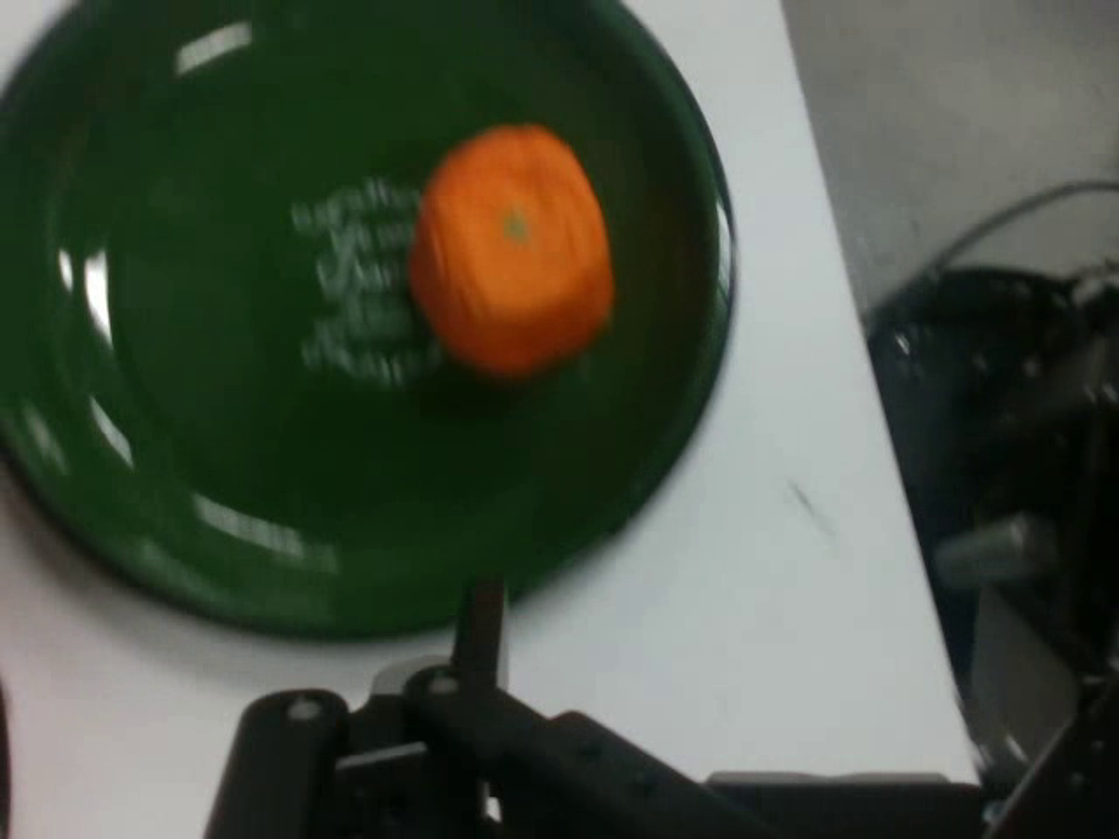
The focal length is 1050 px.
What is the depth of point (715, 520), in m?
0.350
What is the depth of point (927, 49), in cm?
123.2
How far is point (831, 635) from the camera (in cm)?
34.8
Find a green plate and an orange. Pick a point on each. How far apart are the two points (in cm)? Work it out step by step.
Green plate: pixel (158, 439), depth ≈ 30.9 cm
Orange: pixel (511, 249), depth ≈ 30.4 cm
Offset across the image ≈ 11.7 cm
Depth offset = 30.9 - 30.4 = 0.5 cm
Distance = √(offset across the image² + depth offset²) = √(11.7² + 0.5²) = 11.7 cm
